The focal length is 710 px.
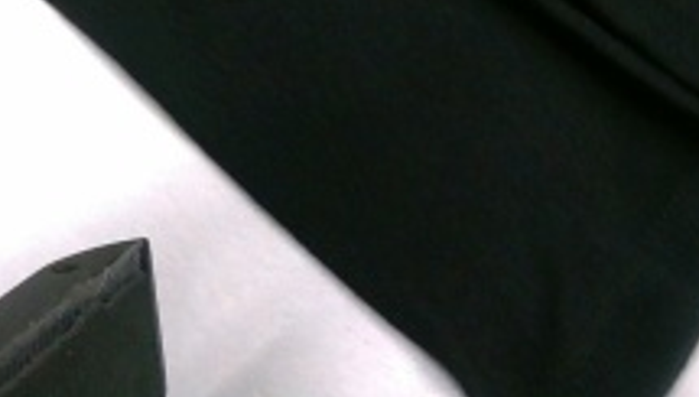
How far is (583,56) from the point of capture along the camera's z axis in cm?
16.4

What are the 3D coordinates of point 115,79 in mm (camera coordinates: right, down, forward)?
(-46, -23, 148)

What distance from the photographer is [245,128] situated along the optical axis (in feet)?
0.474

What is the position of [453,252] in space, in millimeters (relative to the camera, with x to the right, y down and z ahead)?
(20, 10, 134)

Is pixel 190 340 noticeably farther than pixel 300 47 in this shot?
No

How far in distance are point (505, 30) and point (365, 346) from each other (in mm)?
84

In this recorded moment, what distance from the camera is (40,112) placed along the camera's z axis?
0.143 metres

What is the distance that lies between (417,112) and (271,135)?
0.102 feet

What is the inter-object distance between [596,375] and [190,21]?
0.109 metres

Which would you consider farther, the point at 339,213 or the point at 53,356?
the point at 339,213

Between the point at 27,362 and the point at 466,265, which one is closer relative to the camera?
the point at 27,362

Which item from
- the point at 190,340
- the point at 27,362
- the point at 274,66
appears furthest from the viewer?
the point at 274,66

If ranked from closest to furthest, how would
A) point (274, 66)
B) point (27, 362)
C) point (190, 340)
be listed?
point (27, 362) → point (190, 340) → point (274, 66)

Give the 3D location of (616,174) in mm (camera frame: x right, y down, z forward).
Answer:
(58, -5, 147)

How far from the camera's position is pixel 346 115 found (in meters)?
0.148

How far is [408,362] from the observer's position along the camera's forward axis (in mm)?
124

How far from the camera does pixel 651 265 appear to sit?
136 mm

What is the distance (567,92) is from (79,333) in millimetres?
120

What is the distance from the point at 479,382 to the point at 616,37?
0.091 metres

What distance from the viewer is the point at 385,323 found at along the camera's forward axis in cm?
12.8

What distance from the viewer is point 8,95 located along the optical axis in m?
0.144

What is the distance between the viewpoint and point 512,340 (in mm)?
125

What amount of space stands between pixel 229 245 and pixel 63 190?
0.103ft
